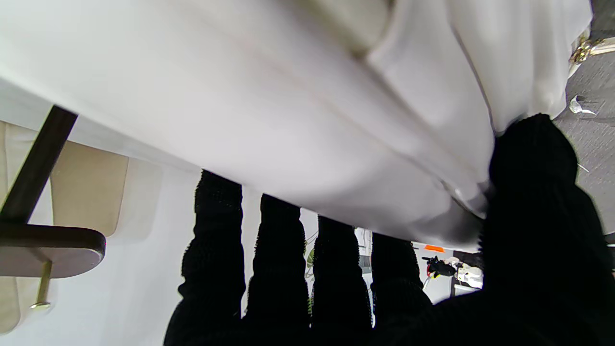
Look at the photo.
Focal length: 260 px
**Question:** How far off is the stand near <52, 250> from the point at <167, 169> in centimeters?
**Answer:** 28.3 cm

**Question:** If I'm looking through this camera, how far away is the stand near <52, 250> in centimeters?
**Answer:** 17.1 cm

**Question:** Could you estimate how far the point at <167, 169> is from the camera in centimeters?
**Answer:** 43.9 cm

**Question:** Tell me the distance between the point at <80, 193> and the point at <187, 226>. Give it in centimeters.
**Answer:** 16.3 cm

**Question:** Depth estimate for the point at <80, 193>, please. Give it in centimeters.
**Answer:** 33.9 cm

